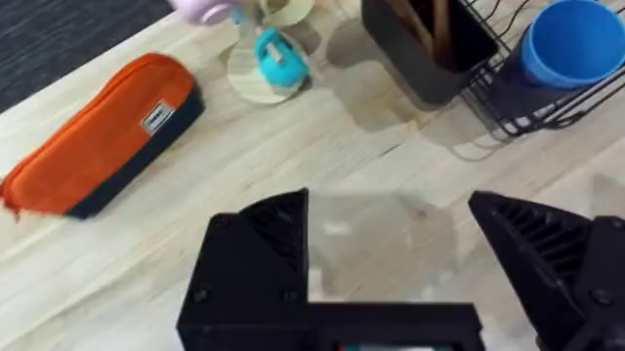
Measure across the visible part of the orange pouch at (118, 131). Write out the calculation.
Physical size ≈ 22.6 cm
Edges: (32, 211), (187, 69)
Size in the image = √((187 − 32)² + (211 − 69)²) = 210 px
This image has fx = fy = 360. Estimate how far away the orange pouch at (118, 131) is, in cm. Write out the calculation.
Distance from the camera = focal length × physical size / size in the image = 360 × 22.6 / 210 = 38.7 cm
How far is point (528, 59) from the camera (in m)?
0.302
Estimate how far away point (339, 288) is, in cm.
40.2
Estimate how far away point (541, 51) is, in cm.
36.0
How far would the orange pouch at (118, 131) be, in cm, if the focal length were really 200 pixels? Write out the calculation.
Distance from the camera = focal length × physical size / size in the image = 200 × 22.6 / 210 = 21.5 cm
